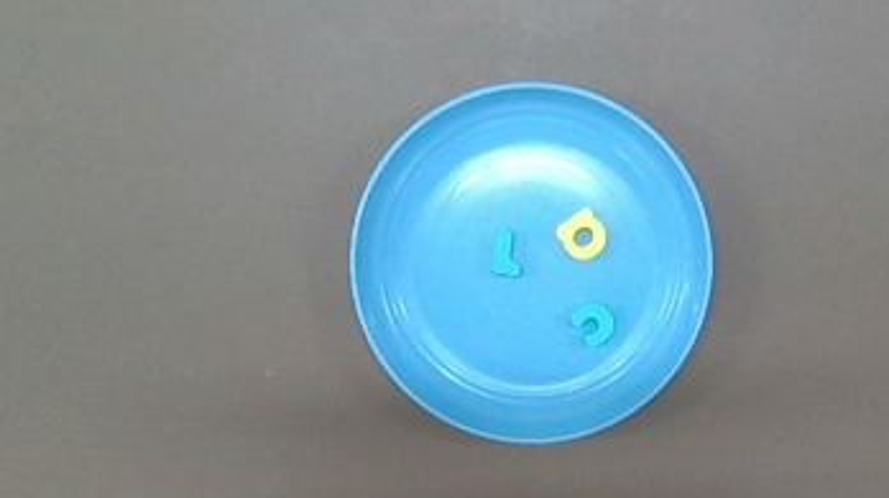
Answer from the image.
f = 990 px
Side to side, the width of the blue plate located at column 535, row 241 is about 19.6 cm.
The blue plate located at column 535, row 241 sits 55.6 cm from the camera.
